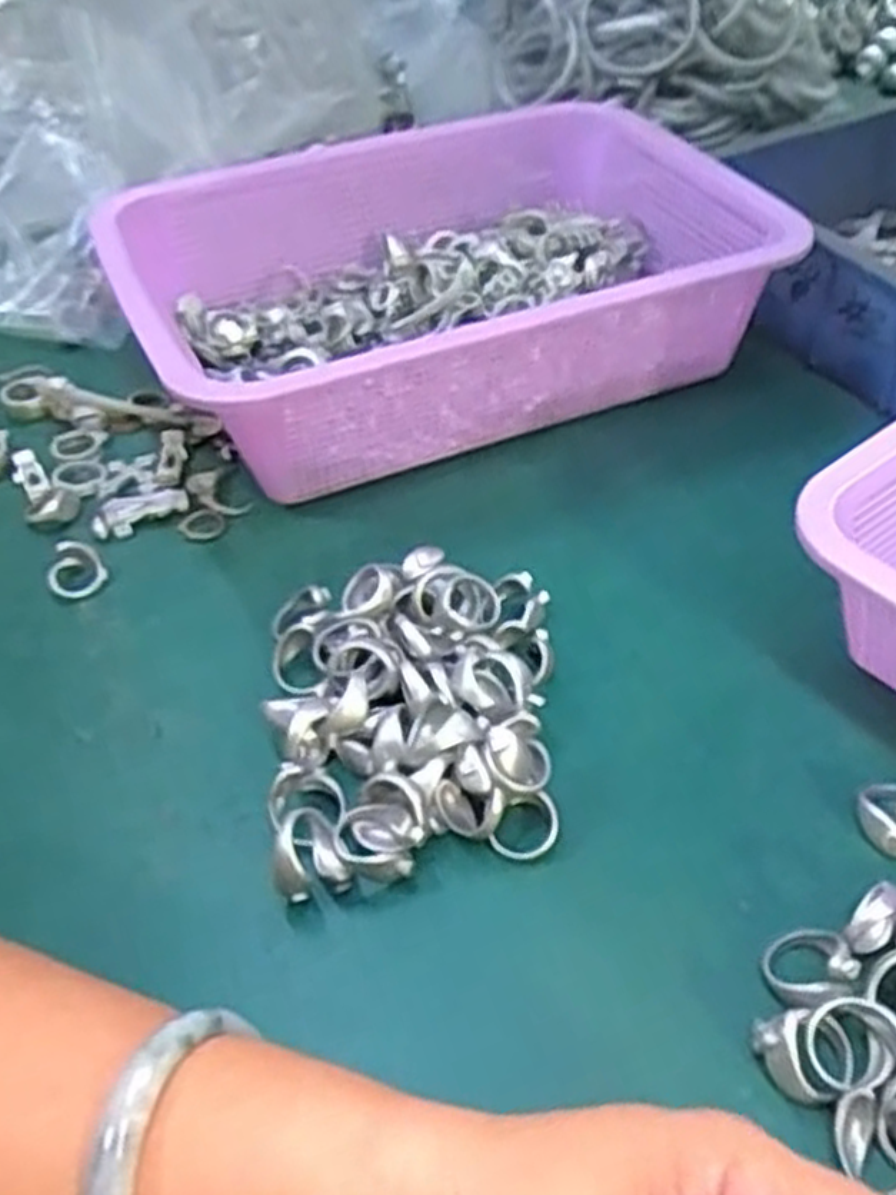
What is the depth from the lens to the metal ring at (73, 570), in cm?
45.2
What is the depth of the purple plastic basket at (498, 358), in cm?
55.0
